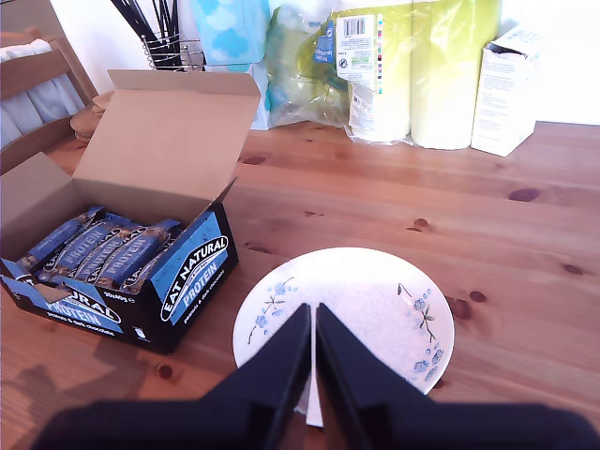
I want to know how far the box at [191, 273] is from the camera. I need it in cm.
42.4 centimeters.
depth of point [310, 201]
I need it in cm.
60.0 centimeters.
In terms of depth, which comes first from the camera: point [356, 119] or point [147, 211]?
Point [147, 211].
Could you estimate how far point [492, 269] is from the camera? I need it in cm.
45.2 centimeters.
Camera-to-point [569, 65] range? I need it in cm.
61.7 centimeters.
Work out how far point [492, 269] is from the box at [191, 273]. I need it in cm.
31.3 centimeters.
